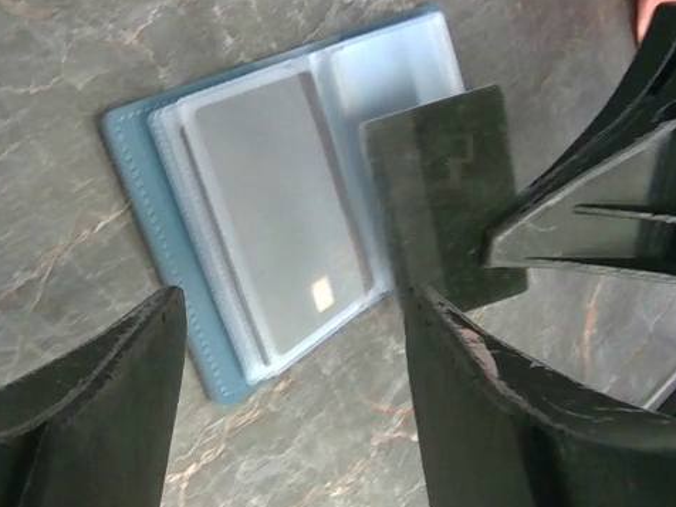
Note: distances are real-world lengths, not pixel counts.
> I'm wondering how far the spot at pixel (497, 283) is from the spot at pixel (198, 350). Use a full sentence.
The actual distance between the spot at pixel (198, 350) and the spot at pixel (497, 283) is close to 118 mm.
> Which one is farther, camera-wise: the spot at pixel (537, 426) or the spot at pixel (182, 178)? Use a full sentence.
Measured from the camera, the farther of the spot at pixel (537, 426) and the spot at pixel (182, 178) is the spot at pixel (182, 178).
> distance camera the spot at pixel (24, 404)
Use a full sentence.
Measured from the camera, the spot at pixel (24, 404) is 79 mm away.
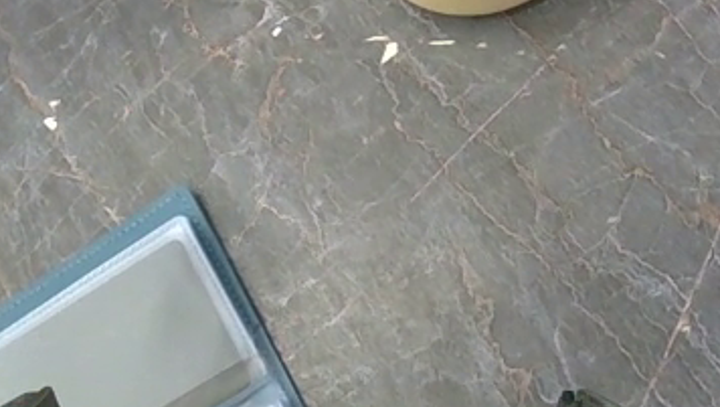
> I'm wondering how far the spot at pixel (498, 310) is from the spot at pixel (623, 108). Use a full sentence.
The actual distance between the spot at pixel (623, 108) and the spot at pixel (498, 310) is close to 72 mm.
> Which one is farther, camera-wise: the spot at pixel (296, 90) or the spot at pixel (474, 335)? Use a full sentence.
Measured from the camera, the farther of the spot at pixel (296, 90) and the spot at pixel (474, 335) is the spot at pixel (296, 90).
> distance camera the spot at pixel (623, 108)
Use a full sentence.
Measured from the camera, the spot at pixel (623, 108) is 270 mm away.
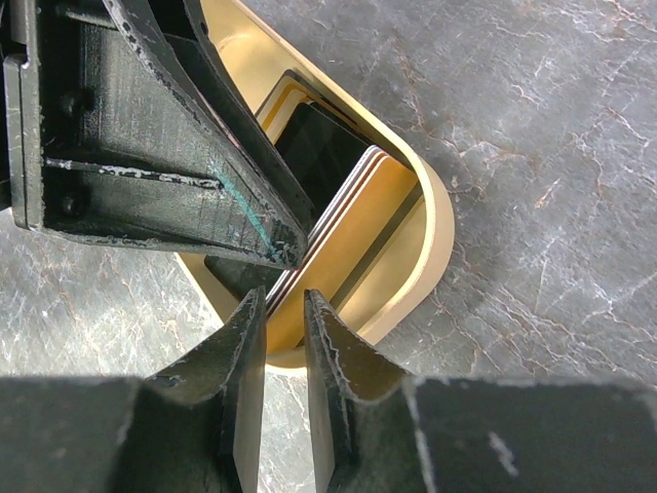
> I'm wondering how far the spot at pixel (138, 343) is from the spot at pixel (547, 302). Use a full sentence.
The actual distance between the spot at pixel (547, 302) and the spot at pixel (138, 343) is close to 224 mm.
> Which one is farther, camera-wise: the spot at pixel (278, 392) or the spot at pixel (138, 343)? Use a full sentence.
Measured from the camera, the farther of the spot at pixel (278, 392) and the spot at pixel (138, 343) is the spot at pixel (138, 343).
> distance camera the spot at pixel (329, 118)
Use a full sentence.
Measured from the camera, the spot at pixel (329, 118) is 189 mm away.
